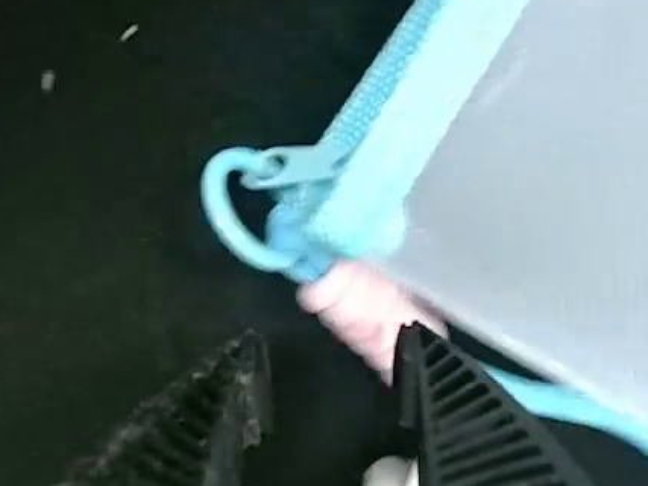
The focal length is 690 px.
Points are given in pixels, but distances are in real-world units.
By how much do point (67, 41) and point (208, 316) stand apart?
59 millimetres

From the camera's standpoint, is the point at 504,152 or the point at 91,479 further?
the point at 504,152

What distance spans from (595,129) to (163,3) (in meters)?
0.087

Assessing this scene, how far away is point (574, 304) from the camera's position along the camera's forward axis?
0.155 m

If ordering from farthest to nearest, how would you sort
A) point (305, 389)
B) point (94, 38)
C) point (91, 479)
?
point (305, 389)
point (94, 38)
point (91, 479)

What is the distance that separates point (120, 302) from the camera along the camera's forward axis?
5.51 inches

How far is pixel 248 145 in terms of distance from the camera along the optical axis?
13.2cm

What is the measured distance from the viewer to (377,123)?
0.124 m

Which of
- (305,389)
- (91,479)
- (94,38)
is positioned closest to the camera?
(91,479)

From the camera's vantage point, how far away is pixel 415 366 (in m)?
0.115

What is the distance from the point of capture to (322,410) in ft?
0.513

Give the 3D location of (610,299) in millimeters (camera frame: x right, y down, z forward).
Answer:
(65, 13, 156)

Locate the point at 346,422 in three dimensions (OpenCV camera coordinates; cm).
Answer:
(0.5, 4.2, 15.9)

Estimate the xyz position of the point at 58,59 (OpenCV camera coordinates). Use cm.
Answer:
(-4.6, -3.2, 12.2)

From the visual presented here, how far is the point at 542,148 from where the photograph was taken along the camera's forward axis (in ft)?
0.462

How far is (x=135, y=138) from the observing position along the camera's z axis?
12.9cm

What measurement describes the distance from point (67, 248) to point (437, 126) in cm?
7.4

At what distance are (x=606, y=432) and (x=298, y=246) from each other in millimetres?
96

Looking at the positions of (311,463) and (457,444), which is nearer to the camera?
(457,444)

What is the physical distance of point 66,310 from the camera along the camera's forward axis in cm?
13.9

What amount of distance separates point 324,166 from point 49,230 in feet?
0.177

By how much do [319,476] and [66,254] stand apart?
0.078 m
